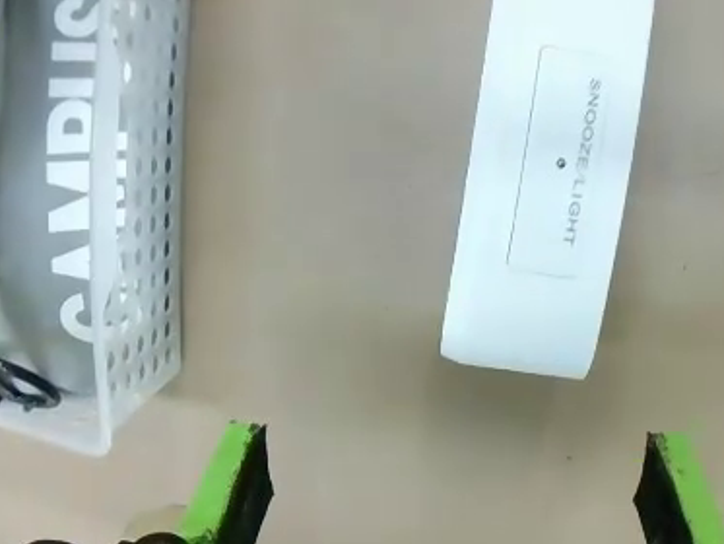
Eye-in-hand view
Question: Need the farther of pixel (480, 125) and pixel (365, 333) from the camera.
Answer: Pixel (365, 333).

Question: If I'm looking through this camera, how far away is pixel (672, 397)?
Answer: 26.0 centimetres.

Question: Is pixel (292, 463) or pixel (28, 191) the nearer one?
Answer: Pixel (28, 191).

